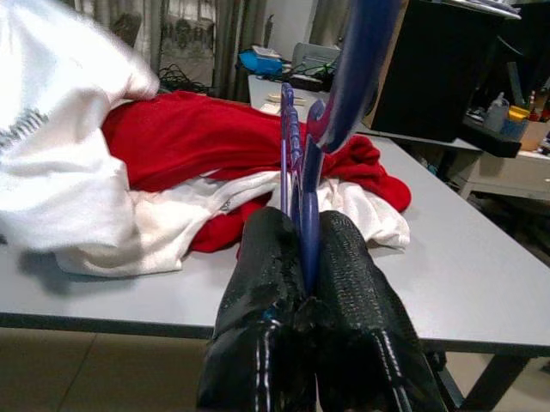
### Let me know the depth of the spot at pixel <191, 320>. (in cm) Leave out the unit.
29.0

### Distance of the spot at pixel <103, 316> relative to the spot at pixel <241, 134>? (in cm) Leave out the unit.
21.7

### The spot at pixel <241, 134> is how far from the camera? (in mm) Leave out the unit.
379

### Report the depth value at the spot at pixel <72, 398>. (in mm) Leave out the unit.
882

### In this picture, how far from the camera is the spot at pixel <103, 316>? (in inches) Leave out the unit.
10.9

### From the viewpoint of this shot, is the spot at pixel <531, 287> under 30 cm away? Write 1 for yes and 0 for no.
0

